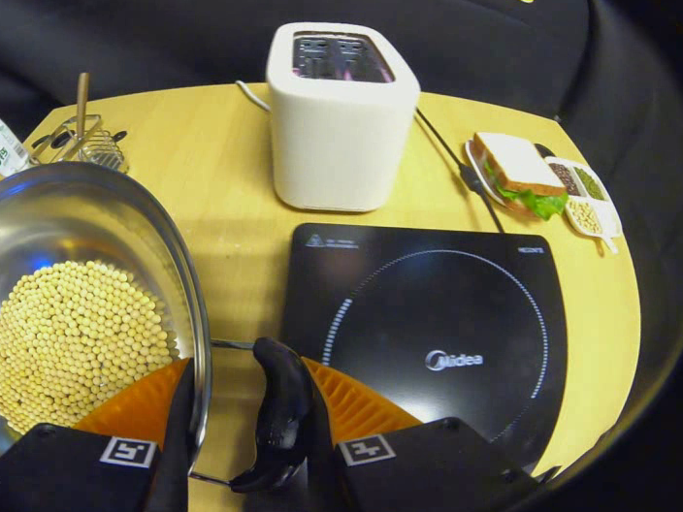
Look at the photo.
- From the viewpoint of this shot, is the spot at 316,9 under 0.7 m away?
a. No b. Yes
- b
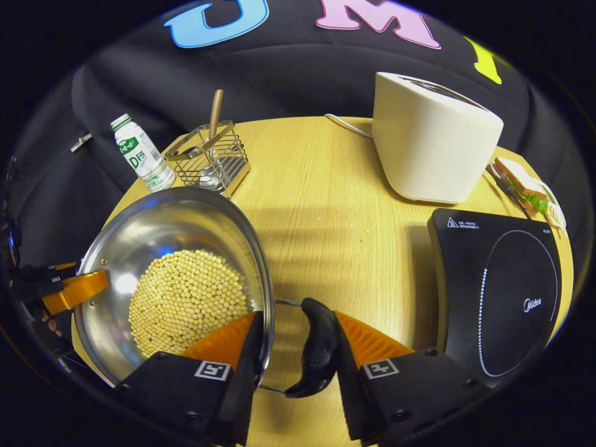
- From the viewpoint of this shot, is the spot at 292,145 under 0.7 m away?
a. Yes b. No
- a
